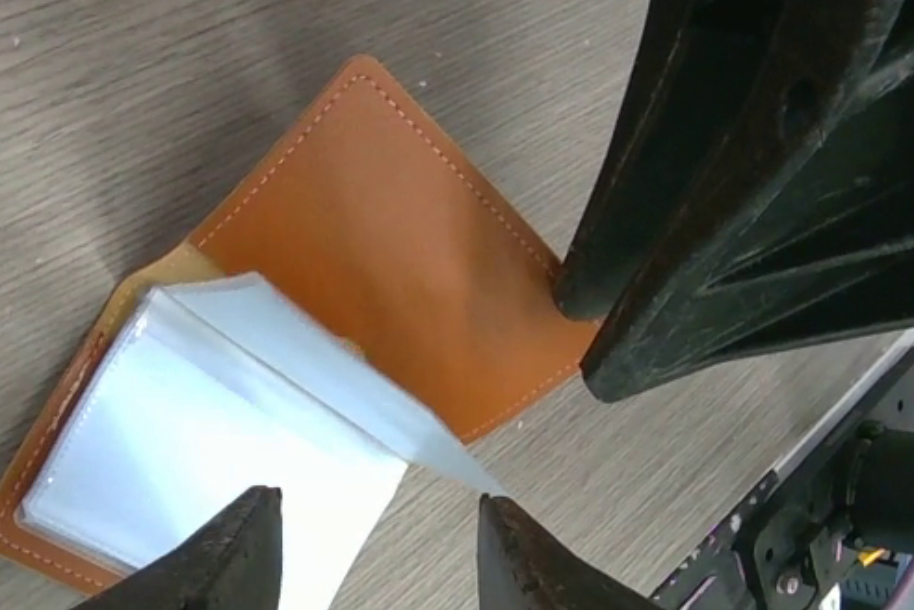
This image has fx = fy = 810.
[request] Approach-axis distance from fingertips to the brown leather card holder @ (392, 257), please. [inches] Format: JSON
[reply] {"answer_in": 2.8}
